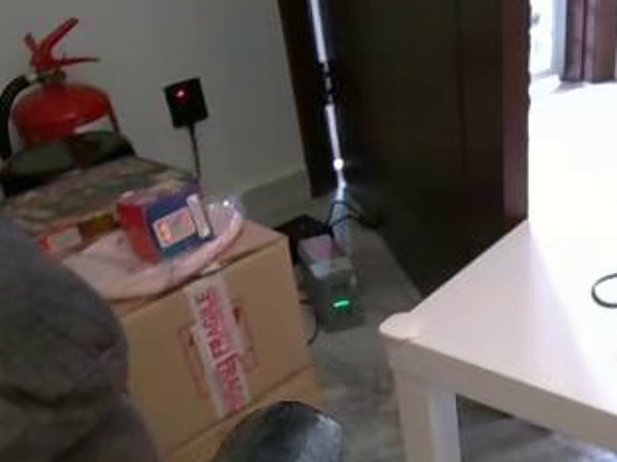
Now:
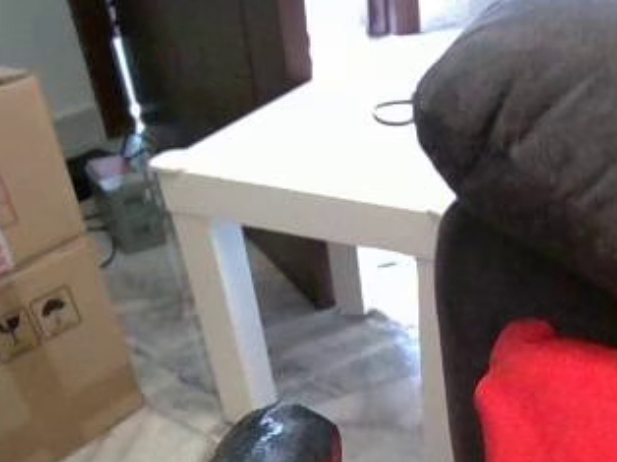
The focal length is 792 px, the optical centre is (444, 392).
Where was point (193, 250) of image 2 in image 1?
[409, 406]
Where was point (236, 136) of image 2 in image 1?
[458, 300]
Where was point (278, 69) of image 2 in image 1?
[495, 207]
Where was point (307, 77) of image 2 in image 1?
[524, 216]
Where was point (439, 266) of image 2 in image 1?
out of view
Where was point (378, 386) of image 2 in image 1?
out of view
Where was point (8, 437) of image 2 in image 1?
out of view
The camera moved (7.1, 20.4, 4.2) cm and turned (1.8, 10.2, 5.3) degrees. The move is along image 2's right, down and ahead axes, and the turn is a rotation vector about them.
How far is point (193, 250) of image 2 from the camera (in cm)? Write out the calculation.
Same point in image 1: (409, 406)
Lens distortion: small
Without the rotation = (409, 406) rotated by (-1.8, -10.2, -5.3) degrees = (268, 441)
Parallax in y = 441 - 250 = 191 px
Pixels from centre = 441 - 392 = 49 px
Depth = (focal length * move down - pixels from centre * move ahead) / parallax = (792 * 20.4 - 49 * 4.2) / 191 = (16156.8 - 205.8) / 191 = 15951 / 191 = 83.5 cm
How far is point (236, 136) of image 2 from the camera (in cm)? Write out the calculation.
Same point in image 1: (458, 300)
Lens distortion: small
Without the rotation = (458, 300) rotated by (-1.8, -10.2, -5.3) degrees = (309, 330)
Parallax in y = 330 - 136 = 194 px
Pixels from centre = 330 - 392 = -62 px
Depth = (focal length * move down - pixels from centre * move ahead) / parallax = (792 * 20.4 - (-62) * 4.2) / 194 = (16156.8 - (-260.4)) / 194 = 16417.2 / 194 = 84.6 cm
